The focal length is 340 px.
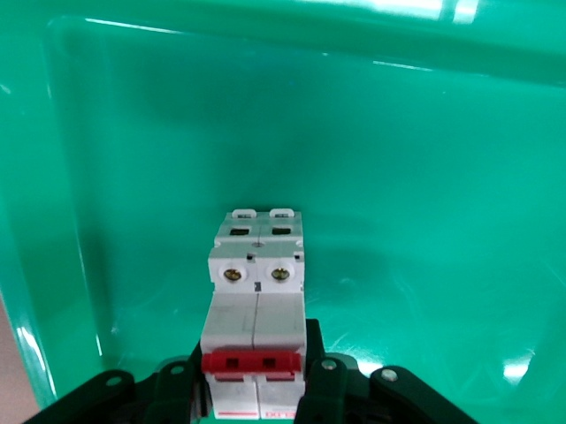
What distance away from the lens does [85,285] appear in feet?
0.625

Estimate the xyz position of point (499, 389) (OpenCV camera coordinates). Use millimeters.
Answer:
(135, 111, 214)

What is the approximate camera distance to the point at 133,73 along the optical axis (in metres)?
0.138

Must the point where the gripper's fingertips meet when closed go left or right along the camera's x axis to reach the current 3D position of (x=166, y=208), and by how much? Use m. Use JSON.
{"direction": "left", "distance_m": 0.047}

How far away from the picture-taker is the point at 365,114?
0.141 metres

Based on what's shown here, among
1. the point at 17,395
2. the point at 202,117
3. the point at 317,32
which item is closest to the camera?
the point at 317,32

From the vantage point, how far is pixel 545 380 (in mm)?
205

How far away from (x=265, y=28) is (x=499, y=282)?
166 millimetres

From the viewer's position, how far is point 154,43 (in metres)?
0.133

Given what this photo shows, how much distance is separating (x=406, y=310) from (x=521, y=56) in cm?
13.0

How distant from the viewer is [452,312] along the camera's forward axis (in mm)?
187

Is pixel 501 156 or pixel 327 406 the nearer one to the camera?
pixel 327 406

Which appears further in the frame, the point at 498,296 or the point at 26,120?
the point at 498,296

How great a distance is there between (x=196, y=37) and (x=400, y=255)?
0.442 ft

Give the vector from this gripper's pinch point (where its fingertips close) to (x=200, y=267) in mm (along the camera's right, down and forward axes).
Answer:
(-34, -31, 19)

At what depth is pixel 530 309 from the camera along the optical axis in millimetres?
183

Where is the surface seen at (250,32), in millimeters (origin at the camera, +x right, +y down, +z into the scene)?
(-13, -68, 127)

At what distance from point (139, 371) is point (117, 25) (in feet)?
0.668

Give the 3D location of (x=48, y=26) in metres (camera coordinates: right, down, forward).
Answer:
(-0.090, -0.071, 0.129)

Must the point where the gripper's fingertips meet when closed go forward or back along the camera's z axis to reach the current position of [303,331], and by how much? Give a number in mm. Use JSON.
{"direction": "back", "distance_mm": 47}

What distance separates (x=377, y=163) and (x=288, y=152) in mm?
39

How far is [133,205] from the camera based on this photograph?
0.167 metres

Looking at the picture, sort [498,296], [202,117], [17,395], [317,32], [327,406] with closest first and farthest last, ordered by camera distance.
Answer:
[327,406], [317,32], [202,117], [498,296], [17,395]

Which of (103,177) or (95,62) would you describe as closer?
(95,62)

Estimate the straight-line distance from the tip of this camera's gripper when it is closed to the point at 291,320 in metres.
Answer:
0.050

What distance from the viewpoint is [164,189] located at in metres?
0.162
